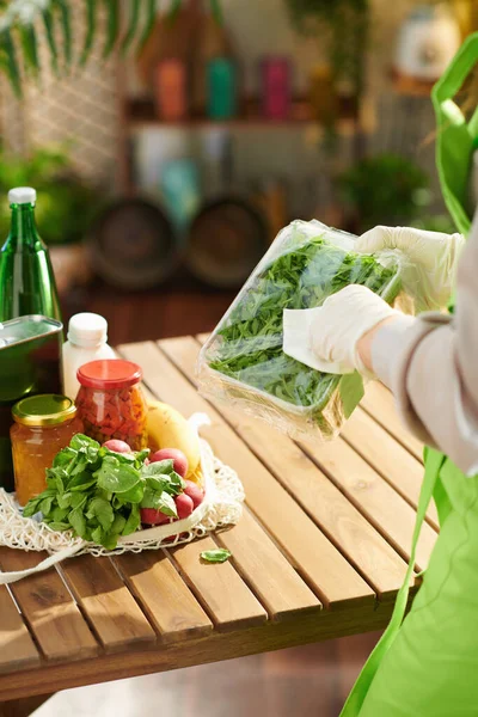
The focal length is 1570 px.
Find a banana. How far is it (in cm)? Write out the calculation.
Location: (173, 434)
Edges: (149, 402), (198, 467)
Span in pixels = √((198 - 149)² + (467 - 402)²) = 81 px
Physical span ≈ 9.1 cm
Depth = focal length × physical span / span in pixels = 1570 × 9.1 / 81 = 176.4 cm
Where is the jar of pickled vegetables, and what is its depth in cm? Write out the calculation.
Location: (40, 439)
Edges: (19, 502), (54, 394)
Span in pixels = √((54 - 19)² + (502 - 394)²) = 114 px
Physical span ≈ 11.9 cm
Depth = focal length × physical span / span in pixels = 1570 × 11.9 / 114 = 163.9 cm
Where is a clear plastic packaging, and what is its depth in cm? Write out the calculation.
Location: (259, 332)
Edges: (255, 416), (336, 230)
Span in pixels = √((336 - 255)² + (416 - 230)²) = 203 px
Physical span ≈ 20.9 cm
Depth = focal length × physical span / span in pixels = 1570 × 20.9 / 203 = 161.6 cm
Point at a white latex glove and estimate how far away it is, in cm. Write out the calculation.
Location: (334, 330)
Edges: (288, 355), (385, 302)
Span in pixels = √((385 - 288)² + (355 - 302)²) = 111 px
Physical span ≈ 10.6 cm
Depth = focal length × physical span / span in pixels = 1570 × 10.6 / 111 = 149.9 cm
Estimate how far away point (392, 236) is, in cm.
161.7
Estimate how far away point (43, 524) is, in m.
1.626
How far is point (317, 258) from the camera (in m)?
1.618
